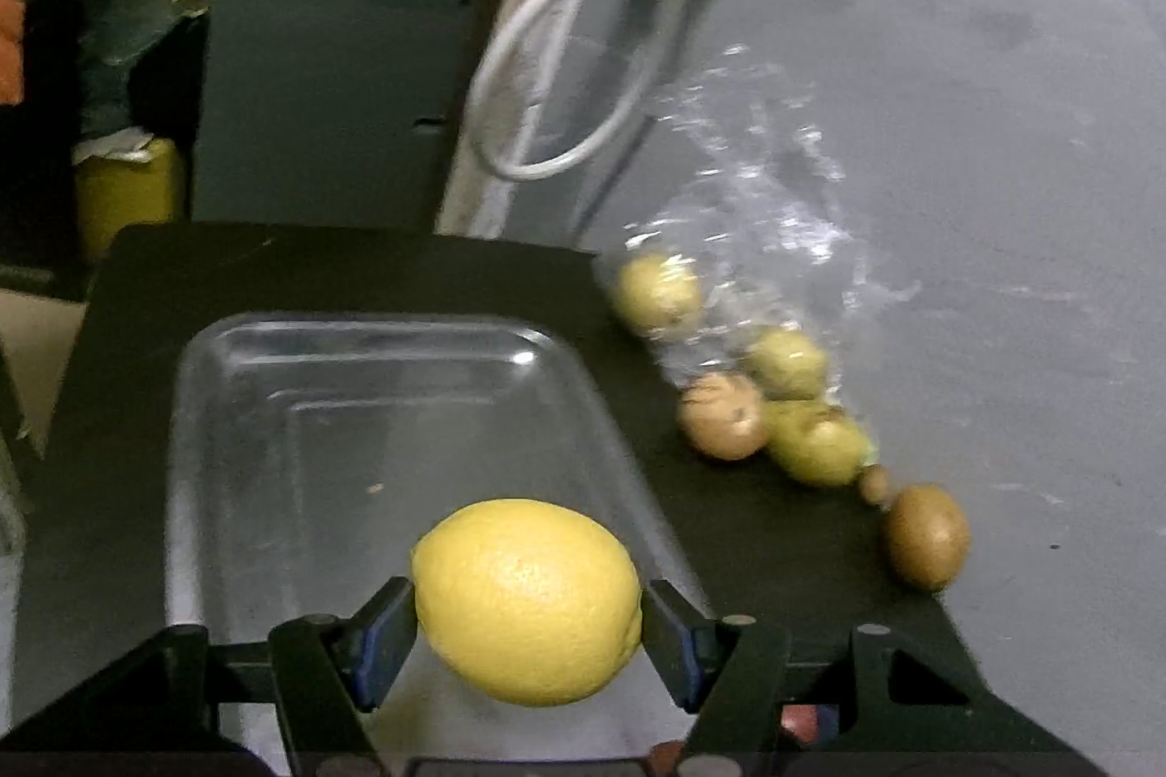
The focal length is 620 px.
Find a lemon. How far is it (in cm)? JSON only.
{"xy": [526, 600], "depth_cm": 13.7}
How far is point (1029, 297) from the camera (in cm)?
26.5
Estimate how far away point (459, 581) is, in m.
0.143
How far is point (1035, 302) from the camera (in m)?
0.261
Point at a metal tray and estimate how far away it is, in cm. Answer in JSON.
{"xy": [392, 400], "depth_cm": 29.5}
